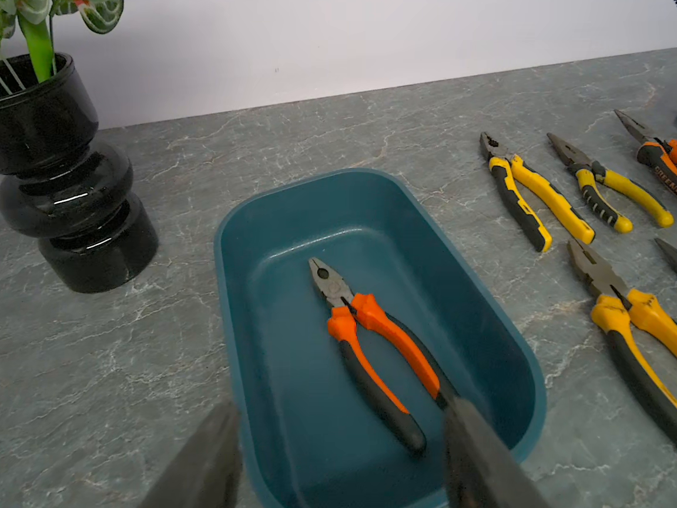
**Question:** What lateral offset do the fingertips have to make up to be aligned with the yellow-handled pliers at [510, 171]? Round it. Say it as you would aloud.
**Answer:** right nineteen centimetres

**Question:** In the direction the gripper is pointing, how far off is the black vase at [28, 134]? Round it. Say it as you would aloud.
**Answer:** twenty-one centimetres

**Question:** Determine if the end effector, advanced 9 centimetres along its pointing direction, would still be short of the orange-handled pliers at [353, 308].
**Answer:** yes

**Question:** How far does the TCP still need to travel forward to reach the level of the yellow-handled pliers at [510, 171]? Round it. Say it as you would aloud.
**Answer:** thirty-three centimetres

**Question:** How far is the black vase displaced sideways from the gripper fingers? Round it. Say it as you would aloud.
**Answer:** left twenty-two centimetres

